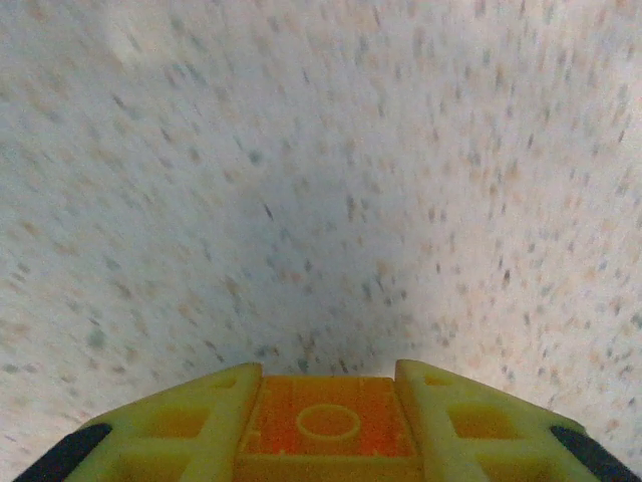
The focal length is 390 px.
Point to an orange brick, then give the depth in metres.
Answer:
(328, 428), 0.081 metres

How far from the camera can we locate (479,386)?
76 mm

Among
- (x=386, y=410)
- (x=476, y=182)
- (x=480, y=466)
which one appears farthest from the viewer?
(x=476, y=182)

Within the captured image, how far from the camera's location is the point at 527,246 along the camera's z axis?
11.0cm

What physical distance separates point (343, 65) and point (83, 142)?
69 mm

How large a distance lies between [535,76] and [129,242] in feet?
0.385

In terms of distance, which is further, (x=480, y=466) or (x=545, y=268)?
(x=545, y=268)

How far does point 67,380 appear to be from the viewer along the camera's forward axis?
101mm

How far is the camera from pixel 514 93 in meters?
0.106

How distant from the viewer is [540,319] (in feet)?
0.369

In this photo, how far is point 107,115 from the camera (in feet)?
0.317

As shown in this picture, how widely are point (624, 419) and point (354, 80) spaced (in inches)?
5.06

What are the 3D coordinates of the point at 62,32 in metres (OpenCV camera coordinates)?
(-0.063, -0.050, 0.094)

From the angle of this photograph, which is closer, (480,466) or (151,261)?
(480,466)

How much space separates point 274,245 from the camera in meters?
0.103

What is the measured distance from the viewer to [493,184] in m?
0.108

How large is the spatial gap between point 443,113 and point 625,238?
0.216 ft

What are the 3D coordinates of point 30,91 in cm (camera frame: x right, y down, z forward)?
(-7.1, -3.6, 9.4)
